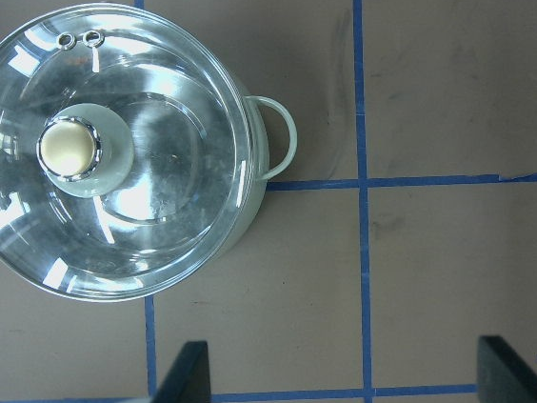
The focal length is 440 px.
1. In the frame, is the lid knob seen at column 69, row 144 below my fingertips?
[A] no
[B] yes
A
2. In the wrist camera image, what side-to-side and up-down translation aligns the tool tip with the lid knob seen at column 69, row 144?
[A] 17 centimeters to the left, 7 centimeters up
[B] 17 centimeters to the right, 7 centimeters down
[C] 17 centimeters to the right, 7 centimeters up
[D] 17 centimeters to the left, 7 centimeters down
A
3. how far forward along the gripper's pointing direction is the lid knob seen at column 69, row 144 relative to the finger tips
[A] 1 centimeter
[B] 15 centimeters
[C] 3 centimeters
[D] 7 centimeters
B
